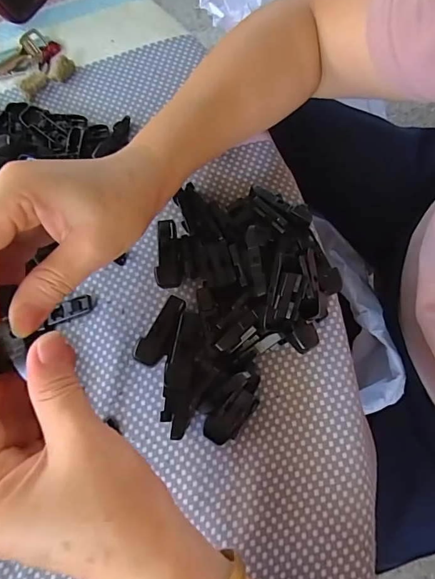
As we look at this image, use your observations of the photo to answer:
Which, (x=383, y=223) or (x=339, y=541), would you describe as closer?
(x=339, y=541)

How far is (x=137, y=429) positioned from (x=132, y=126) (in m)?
0.230

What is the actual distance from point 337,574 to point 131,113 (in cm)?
34.8

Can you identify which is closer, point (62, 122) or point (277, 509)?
point (277, 509)

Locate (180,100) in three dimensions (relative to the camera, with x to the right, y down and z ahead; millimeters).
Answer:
(-23, -118, 241)

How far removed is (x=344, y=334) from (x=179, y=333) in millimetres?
109

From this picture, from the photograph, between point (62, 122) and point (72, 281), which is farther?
point (62, 122)

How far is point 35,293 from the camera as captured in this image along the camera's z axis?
0.643 feet

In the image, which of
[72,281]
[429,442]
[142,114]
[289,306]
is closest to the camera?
[72,281]

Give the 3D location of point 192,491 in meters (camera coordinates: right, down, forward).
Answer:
(-0.014, 0.122, 0.264)

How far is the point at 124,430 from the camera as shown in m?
0.277

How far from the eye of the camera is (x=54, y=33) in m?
0.356

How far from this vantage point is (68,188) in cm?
19.5

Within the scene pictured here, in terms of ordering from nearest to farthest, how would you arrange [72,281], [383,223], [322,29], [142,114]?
[72,281], [322,29], [142,114], [383,223]

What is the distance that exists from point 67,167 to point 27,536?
15.7 cm

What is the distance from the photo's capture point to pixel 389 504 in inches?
17.47

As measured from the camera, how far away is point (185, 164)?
0.782 feet

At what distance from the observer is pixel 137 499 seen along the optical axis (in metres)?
0.182

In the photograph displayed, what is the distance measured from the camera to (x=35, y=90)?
0.340 metres

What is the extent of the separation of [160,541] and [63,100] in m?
0.326

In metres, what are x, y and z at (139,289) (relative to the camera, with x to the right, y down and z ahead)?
(-0.055, -0.002, 0.295)

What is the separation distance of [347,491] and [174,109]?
0.253 meters

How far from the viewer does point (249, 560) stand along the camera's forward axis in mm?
249
